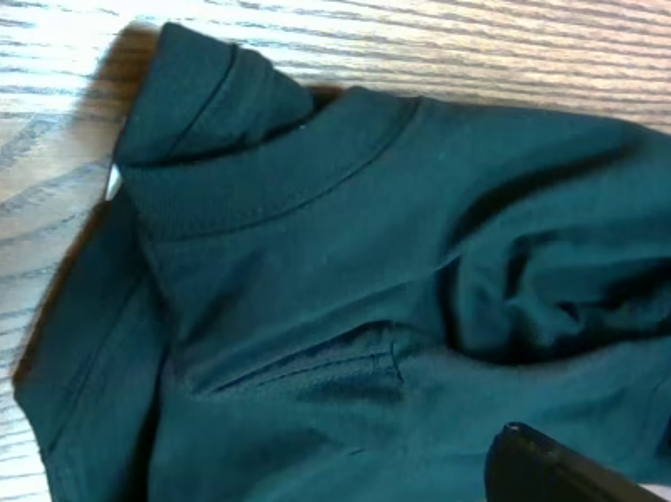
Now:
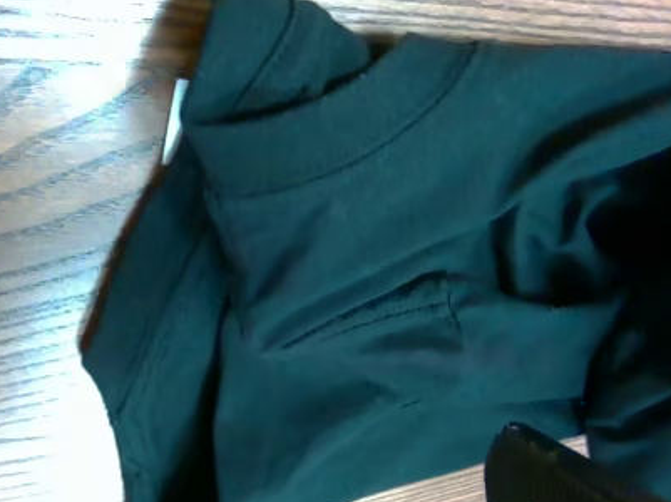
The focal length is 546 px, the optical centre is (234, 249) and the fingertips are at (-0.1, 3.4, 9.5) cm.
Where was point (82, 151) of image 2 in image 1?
[83, 199]
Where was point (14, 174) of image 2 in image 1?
[17, 221]
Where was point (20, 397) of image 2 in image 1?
[12, 435]
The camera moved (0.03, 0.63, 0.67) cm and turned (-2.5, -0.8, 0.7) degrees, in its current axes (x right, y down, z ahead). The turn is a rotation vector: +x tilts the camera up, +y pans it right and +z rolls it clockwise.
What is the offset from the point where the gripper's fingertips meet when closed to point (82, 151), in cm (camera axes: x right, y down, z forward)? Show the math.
Match in image 1: (83, 199)
Lens distortion: small
With the camera's turn undone = (83, 199) rotated by (2.5, 0.8, -0.7) degrees = (90, 177)
Parallax in y = 177 - 151 = 26 px
Pixels from centre = 177 - 249 = -72 px
Depth = (focal length × move down - pixels from centre × move ahead) / parallax = (546 × 0.63 - (-72) × 0.67) / 26 = (343.98 - (-48.24)) / 26 = 392.22 / 26 = 15.1 cm
Right of the camera = (x - centre x) × depth / focal length = (82 - 234) × 15.1 / 546 = -4.2 cm
Down from the camera = (y - centre y) × depth / focal length = (151 - 249) × 15.1 / 546 = -2.7 cm
From the fingertips = (right, down, depth) - fingertips = (-4.2, -2.7, 15.1) - (-0.1, 3.4, 9.5) = (-4.1, -6.1, 5.6) cm
If I closed now, would that point be between the fingertips? no
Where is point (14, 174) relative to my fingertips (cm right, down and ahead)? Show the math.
Match in image 1: (17, 221)
Lens distortion: small
With the camera's turn undone = (17, 221) rotated by (2.5, 0.8, -0.7) degrees = (25, 200)
Parallax in y = 200 - 174 = 26 px
Pixels from centre = 200 - 249 = -49 px
Depth = (focal length × move down - pixels from centre × move ahead) / parallax = (546 × 0.63 - (-49) × 0.67) / 26 = (343.98 - (-32.83)) / 26 = 376.81 / 26 = 14.5 cm
Right of the camera = (x - centre x) × depth / focal length = (14 - 234) × 14.5 / 546 = -5.8 cm
Down from the camera = (y - centre y) × depth / focal length = (174 - 249) × 14.5 / 546 = -2.0 cm
From the fingertips = (right, down, depth) - fingertips = (-5.8, -2.0, 14.5) - (-0.1, 3.4, 9.5) = (-5.7, -5.4, 5.0) cm
If I closed now, would that point be between the fingertips? no
